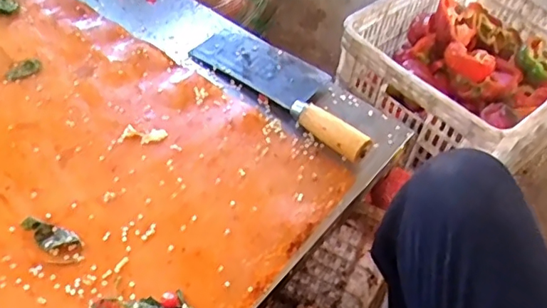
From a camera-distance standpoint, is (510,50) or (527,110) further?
(510,50)

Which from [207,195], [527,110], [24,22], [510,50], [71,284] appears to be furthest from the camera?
[510,50]

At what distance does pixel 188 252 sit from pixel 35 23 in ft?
1.356

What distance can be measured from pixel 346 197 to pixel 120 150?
0.251 m

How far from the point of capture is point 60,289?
463 millimetres

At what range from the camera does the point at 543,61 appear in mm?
1062

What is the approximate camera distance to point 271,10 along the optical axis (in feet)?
3.655

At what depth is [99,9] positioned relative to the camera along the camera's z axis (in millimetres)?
734

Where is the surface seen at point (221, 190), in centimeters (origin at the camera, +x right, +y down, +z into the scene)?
(-5.5, 3.8, 54.7)

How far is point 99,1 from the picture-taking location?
751 mm

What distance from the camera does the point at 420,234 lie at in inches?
18.81

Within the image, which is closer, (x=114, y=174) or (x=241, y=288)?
(x=241, y=288)

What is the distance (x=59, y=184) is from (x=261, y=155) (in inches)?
8.42

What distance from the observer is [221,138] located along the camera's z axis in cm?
58.8

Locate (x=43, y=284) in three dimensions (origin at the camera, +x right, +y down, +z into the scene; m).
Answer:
(-0.204, 0.115, 0.465)

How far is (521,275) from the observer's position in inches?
17.36

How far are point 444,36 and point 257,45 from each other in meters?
0.498

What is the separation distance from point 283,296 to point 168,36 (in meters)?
0.457

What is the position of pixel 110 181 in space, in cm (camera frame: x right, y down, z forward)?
(-17.0, 2.9, 54.6)

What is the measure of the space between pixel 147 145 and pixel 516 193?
375 mm

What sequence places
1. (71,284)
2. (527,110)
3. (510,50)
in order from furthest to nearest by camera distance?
(510,50)
(527,110)
(71,284)

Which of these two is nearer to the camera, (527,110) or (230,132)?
(230,132)

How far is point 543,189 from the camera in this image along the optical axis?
1.078m
